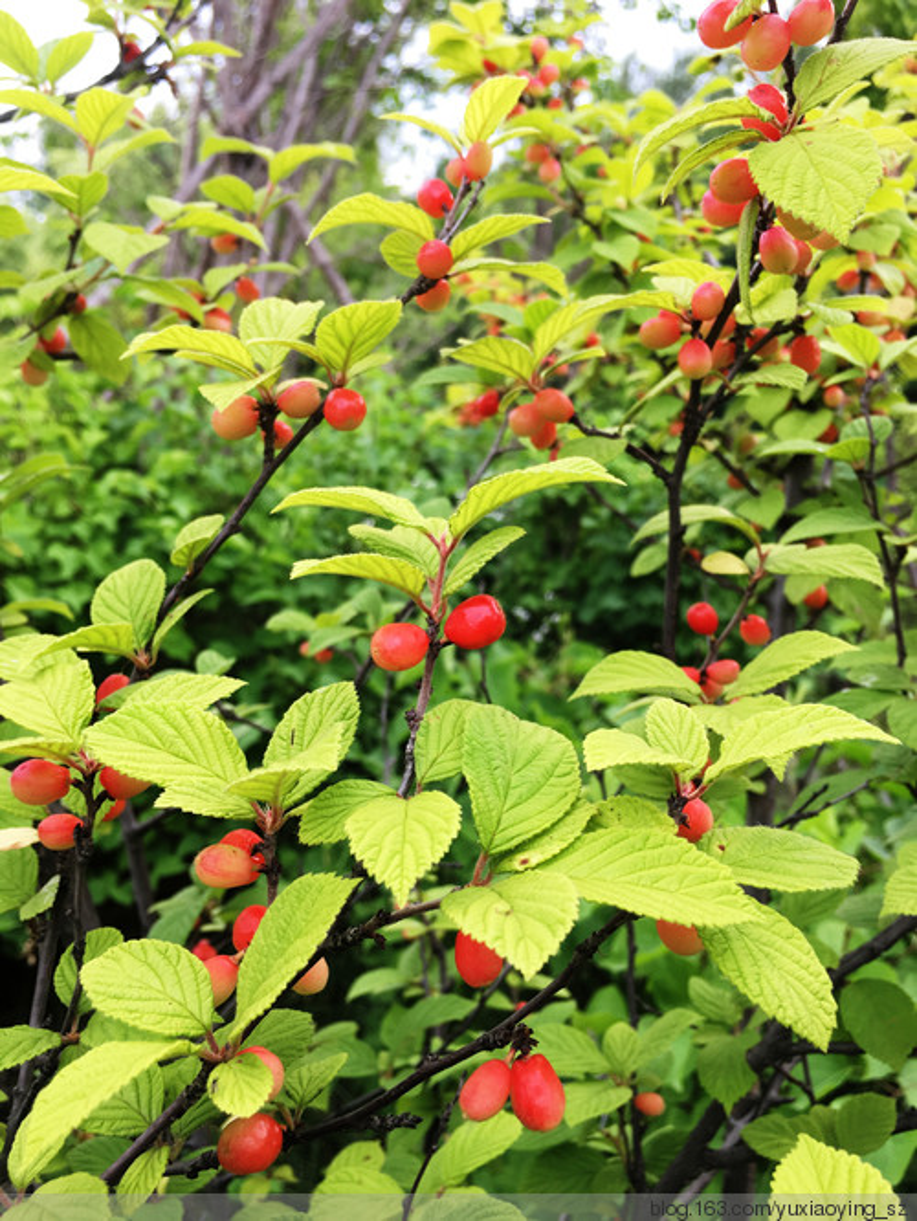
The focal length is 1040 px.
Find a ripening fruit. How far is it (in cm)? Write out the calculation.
Position in the image: (536, 1093)
Edge pixels: (527, 1056), (545, 1130)
Apparent size = √((545 - 527)² + (1130 - 1056)²) = 76 px
Physical size ≈ 1.5 cm
Distance from the camera = focal length · physical size / apparent size = 1040 · 1.5 / 76 = 20.5 cm
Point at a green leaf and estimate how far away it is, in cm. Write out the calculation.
Position in the image: (653, 877)
Edge pixels: (554, 857), (756, 904)
Apparent size = √((756 - 554)² + (904 - 857)²) = 207 px
Physical size ≈ 3.5 cm
Distance from the camera = focal length · physical size / apparent size = 1040 · 3.5 / 207 = 17.6 cm
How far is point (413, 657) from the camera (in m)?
0.22
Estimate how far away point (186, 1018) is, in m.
0.18
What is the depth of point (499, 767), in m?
0.20
